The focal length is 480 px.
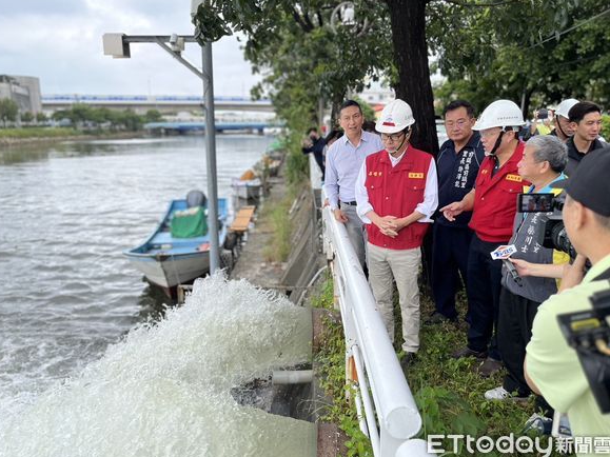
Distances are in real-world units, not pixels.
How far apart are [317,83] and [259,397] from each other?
632cm

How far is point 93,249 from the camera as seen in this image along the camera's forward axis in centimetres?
1552

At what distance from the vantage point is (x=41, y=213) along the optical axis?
20791 millimetres

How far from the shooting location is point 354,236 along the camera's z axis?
14.4 feet

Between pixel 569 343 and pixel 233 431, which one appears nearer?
pixel 569 343

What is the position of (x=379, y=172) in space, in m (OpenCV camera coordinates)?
(0.53, -0.40, 3.40)

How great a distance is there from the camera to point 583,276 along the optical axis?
158cm

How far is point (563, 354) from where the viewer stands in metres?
1.14

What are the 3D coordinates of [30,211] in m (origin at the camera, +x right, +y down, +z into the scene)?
(-12.11, -0.77, 21.16)

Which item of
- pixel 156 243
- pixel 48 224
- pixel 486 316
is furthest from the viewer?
pixel 48 224

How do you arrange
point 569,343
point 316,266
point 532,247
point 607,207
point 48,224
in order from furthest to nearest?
point 48,224 → point 316,266 → point 532,247 → point 607,207 → point 569,343

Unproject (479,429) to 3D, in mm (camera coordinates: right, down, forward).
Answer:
(785, 901, 2165)

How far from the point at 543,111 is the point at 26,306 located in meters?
10.8

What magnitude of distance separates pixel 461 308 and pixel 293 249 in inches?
228

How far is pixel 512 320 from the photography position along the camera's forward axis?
110 inches

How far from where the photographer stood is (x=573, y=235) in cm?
131

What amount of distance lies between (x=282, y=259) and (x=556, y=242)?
7794 mm

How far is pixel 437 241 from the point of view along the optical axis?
3.91 m

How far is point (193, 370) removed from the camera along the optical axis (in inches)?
144

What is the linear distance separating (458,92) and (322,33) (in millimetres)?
10917

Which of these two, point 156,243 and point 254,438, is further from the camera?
point 156,243

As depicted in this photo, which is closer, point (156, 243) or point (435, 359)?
point (435, 359)

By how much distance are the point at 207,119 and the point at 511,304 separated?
177 inches
